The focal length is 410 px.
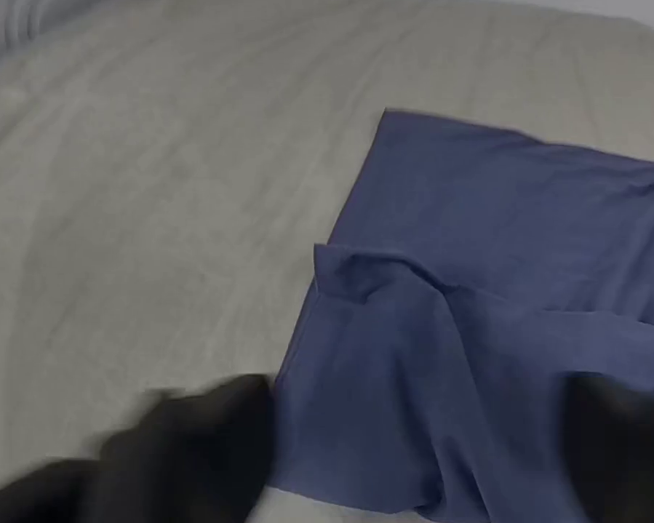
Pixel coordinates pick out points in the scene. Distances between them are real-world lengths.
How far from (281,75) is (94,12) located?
763 millimetres

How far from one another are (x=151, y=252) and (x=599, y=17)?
1041 mm

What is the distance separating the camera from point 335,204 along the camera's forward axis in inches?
12.49

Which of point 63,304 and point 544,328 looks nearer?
point 544,328

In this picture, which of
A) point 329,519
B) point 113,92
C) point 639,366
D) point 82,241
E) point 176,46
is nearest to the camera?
point 329,519

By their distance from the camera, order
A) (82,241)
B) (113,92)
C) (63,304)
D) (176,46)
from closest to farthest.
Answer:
(63,304) < (82,241) < (113,92) < (176,46)

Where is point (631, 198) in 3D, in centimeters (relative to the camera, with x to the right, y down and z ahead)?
(26.6, -4.9, 29.2)

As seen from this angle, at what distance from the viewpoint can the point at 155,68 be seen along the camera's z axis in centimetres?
52.4

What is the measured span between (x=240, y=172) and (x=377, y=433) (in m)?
0.242

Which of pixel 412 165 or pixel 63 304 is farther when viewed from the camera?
pixel 412 165

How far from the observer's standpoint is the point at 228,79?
474 mm

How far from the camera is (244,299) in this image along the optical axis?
0.267 meters

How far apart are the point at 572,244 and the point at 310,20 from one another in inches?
22.95

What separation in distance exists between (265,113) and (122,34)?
0.503 m

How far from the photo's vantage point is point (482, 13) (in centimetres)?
66.8

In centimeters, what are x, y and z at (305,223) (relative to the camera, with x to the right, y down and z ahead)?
(-1.6, -2.7, 30.5)

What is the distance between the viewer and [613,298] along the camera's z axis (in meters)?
0.237

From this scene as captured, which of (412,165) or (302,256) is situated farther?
(412,165)

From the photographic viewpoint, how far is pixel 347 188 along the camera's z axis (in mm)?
328

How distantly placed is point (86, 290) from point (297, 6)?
26.73 inches

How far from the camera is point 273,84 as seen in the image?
459 mm

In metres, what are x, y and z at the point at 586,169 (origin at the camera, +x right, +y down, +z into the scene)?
(0.238, -0.080, 0.322)

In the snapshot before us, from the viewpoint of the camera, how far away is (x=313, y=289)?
0.266 metres
